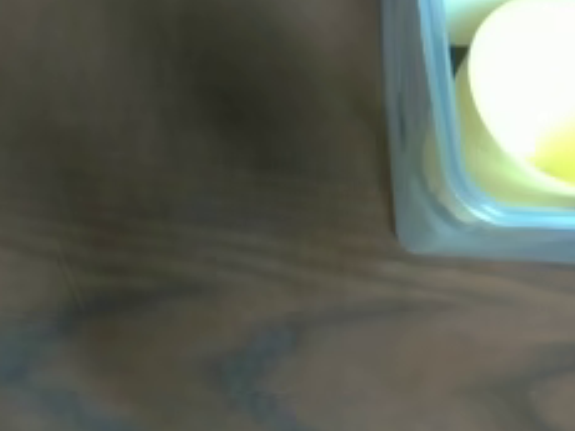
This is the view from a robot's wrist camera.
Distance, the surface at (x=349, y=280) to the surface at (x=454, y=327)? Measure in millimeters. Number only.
47
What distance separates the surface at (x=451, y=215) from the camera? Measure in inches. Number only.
10.9
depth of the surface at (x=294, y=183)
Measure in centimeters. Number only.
35.3
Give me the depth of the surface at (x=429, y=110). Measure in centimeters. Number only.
27.3
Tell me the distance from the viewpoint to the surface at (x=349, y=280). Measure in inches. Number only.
13.6
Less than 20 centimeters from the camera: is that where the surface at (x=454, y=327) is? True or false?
False
